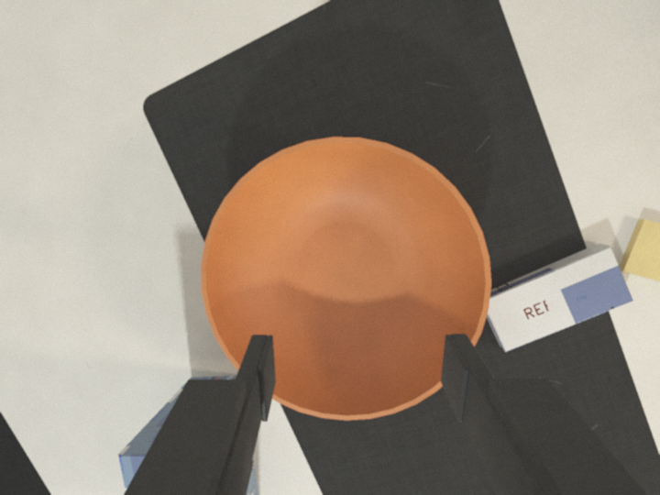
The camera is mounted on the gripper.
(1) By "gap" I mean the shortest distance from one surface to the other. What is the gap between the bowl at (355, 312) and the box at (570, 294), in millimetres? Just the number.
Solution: 24
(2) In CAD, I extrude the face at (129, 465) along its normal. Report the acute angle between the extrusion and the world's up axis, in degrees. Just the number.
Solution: 0
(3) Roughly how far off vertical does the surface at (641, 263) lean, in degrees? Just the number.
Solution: 90
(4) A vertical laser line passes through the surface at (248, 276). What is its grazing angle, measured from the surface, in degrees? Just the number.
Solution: 44
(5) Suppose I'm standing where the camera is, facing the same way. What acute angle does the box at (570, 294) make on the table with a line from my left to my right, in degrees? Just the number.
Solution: 27
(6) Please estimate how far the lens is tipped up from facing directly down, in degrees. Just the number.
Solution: 11
